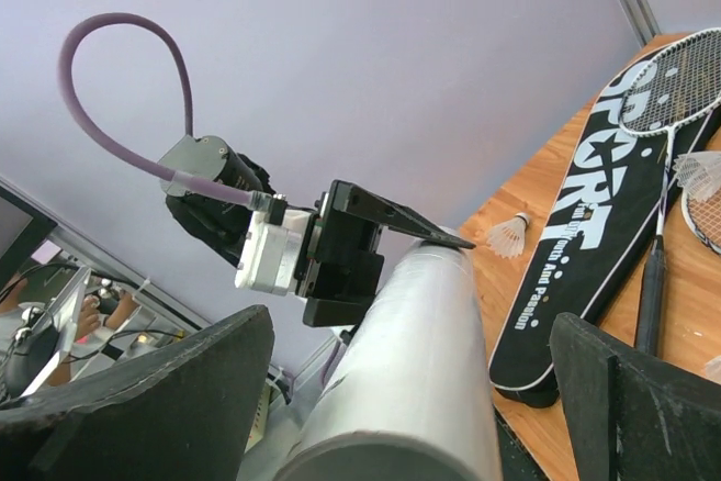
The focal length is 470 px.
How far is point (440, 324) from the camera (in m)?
0.186
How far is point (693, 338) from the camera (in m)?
0.474
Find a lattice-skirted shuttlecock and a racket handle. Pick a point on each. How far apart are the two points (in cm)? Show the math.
Lattice-skirted shuttlecock: at (702, 169), depth ≈ 55.4 cm
Racket handle: at (654, 269), depth ≈ 53.0 cm
Gap across the image ≈ 13.7 cm
Depth gap = 55.4 - 53.0 = 2.4 cm
Straight-line distance = sqrt(gap across the image^2 + depth gap^2) = sqrt(13.7^2 + 2.4^2) = 13.9 cm
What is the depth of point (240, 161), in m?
0.352
